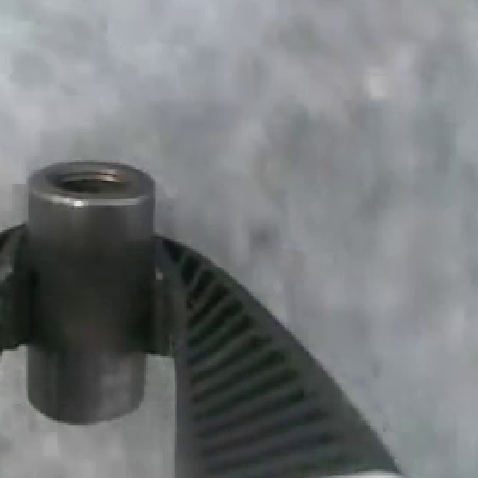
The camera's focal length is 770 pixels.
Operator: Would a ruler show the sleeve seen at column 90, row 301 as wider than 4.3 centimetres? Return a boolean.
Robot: False
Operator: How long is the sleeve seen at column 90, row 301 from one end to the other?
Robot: 3.9 centimetres.
